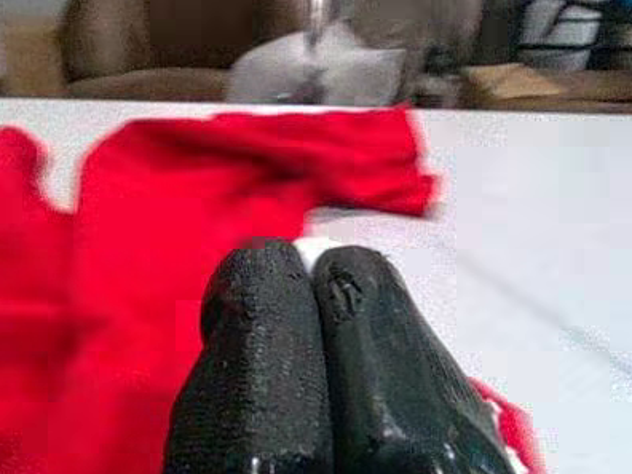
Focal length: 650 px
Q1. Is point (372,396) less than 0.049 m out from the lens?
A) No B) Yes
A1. A

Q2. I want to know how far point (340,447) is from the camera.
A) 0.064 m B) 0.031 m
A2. A

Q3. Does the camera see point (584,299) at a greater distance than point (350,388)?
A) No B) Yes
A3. B

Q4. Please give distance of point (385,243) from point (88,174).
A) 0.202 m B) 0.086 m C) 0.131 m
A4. A

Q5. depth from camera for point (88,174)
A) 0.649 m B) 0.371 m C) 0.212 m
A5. B

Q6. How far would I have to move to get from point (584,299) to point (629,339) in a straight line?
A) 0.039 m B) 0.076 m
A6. A

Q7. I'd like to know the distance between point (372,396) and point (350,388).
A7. 0.003 m.

